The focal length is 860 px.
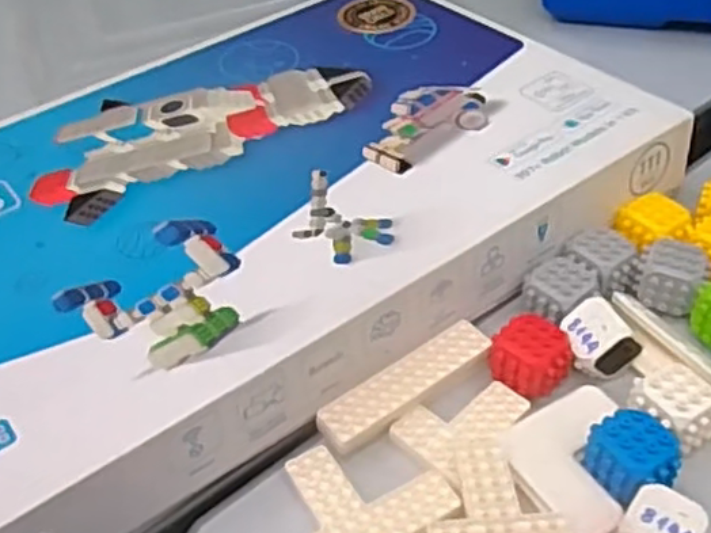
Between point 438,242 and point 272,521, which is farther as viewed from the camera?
point 438,242

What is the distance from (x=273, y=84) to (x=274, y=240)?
16.6 centimetres

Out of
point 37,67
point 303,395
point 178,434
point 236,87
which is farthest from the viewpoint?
point 37,67

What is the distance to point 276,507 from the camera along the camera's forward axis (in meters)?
0.42

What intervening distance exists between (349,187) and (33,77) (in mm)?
345

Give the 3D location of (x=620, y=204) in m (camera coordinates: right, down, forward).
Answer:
(0.160, -0.038, 0.538)

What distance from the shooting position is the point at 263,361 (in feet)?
1.36

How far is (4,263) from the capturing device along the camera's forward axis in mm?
467

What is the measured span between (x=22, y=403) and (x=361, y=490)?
0.17 metres

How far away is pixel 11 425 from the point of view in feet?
1.27

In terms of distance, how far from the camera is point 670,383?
43.6cm

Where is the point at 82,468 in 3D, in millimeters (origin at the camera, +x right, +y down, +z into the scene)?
(-119, 87, 368)

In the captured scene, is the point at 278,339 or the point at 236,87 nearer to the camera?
the point at 278,339

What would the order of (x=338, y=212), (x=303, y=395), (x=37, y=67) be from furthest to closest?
(x=37, y=67) → (x=338, y=212) → (x=303, y=395)

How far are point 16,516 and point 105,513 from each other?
0.04 meters

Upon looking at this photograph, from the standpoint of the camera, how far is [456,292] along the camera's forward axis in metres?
0.47

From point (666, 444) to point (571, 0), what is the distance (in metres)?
0.47

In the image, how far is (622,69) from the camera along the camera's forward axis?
74.1cm

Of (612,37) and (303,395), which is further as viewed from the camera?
(612,37)

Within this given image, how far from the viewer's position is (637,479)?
1.327 feet

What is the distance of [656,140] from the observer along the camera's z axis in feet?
1.74

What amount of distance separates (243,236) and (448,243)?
0.369 feet

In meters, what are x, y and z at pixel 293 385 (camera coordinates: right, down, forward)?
(-0.031, 0.059, 0.424)
